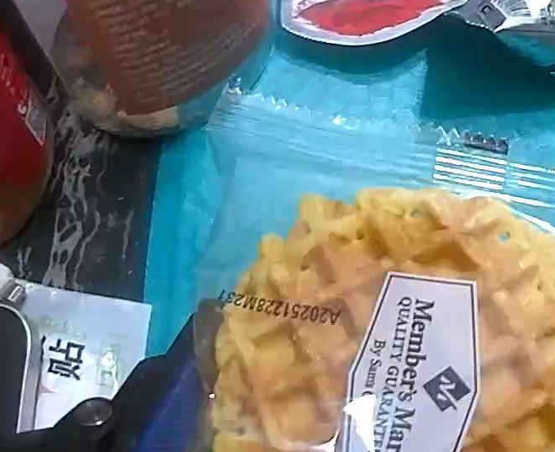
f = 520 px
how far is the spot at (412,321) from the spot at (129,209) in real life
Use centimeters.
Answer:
My estimate is 10.1cm.
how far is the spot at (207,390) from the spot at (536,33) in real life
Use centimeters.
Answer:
My estimate is 14.2cm.
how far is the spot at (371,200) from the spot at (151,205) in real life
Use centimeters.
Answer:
My estimate is 8.0cm.
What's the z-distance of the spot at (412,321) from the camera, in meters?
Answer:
It's roughly 0.091m from the lens.
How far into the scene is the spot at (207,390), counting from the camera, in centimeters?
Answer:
9.8cm, roughly.
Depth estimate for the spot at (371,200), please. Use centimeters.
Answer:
That's 10.4cm.
